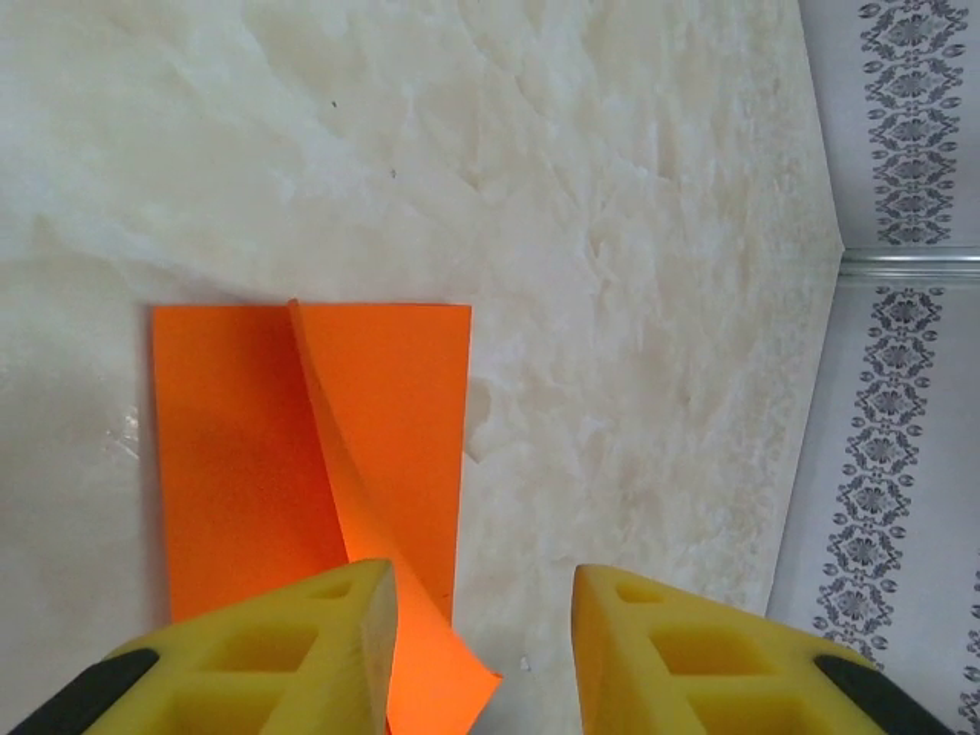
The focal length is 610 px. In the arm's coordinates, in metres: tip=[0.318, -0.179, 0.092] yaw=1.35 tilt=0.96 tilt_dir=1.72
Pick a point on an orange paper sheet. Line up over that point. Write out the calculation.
Orange paper sheet: at (253, 516)
Spot straight below the gripper: (218, 486)
Offset right in the image ≈ 0.008 m
Offset up in the image ≈ -0.011 m
Image right, in the arm's axes = (cos(yaw), sin(yaw)) = (cos(1.35), sin(1.35)) = (0.219, 0.976)
Image up, in the arm's axes = (-sin(yaw), cos(yaw)) = (-0.976, 0.219)
Move = offset right * image right + offset up * image up = 0.008 * (0.219, 0.976) + (-0.011) * (-0.976, 0.219) = (0.012, 0.005) m
Goal = tip + move = (0.318, -0.179) + (0.012, 0.005) = (0.330, -0.174) m
Length of the move = sqrt(0.012^2 + 0.005^2) = 0.013 m
Lined up to begin with (within 0.02 m)? 0.013 < 0.02, so yes
